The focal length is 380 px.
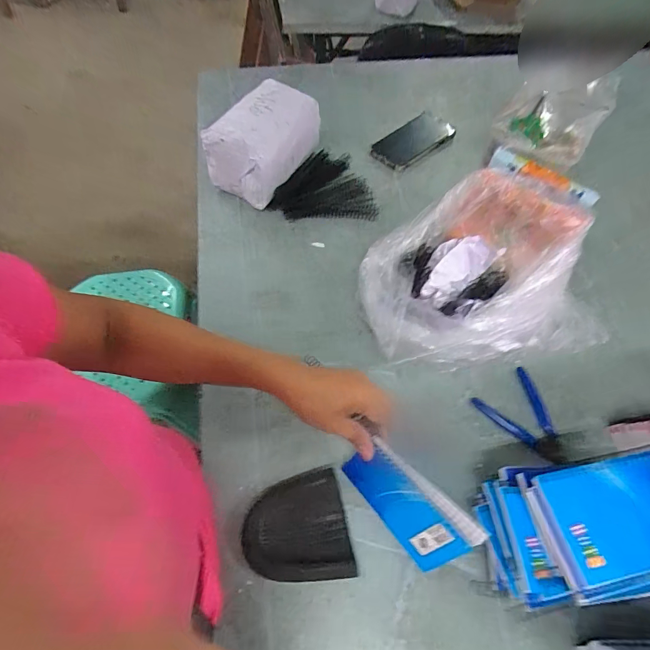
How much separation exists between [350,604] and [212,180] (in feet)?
2.05

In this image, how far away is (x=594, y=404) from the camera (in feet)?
1.57

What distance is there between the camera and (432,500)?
35.2 centimetres

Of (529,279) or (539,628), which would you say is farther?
(529,279)

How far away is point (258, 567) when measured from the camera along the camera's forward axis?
14.40 inches

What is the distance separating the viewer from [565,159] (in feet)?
2.09

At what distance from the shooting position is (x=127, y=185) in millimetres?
681

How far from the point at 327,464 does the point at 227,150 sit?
467 millimetres

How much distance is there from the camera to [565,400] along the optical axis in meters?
0.48

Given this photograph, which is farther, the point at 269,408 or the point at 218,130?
the point at 218,130

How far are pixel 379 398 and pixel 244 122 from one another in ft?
1.55

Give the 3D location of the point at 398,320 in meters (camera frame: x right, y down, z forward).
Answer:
(0.089, -0.006, 0.457)

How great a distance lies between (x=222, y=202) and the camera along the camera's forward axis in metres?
0.65

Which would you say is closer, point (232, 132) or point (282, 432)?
point (282, 432)

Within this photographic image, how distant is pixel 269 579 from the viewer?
371 mm

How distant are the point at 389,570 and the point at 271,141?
1.848 feet

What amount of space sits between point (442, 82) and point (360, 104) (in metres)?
0.21

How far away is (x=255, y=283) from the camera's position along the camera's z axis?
1.836ft

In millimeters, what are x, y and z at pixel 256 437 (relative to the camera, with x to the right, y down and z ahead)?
(-80, 133, 442)

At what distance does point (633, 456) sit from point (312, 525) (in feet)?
1.01

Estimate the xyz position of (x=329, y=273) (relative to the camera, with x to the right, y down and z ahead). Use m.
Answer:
(0.006, -0.077, 0.564)

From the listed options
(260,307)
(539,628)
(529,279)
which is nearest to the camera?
(539,628)

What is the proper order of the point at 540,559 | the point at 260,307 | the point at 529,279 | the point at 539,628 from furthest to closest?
the point at 260,307 > the point at 529,279 > the point at 539,628 > the point at 540,559
